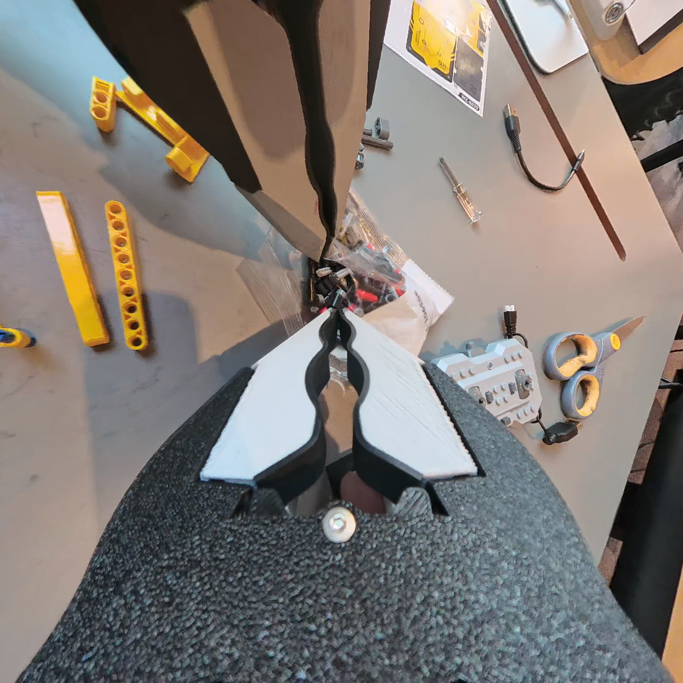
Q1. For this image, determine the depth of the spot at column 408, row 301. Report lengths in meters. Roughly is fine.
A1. 0.18 m

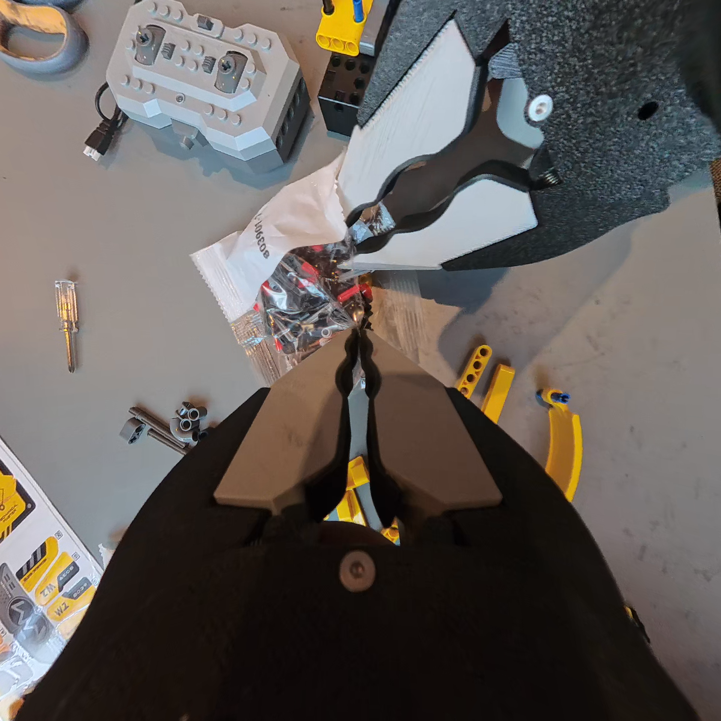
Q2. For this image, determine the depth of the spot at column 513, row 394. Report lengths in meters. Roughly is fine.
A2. 0.17 m

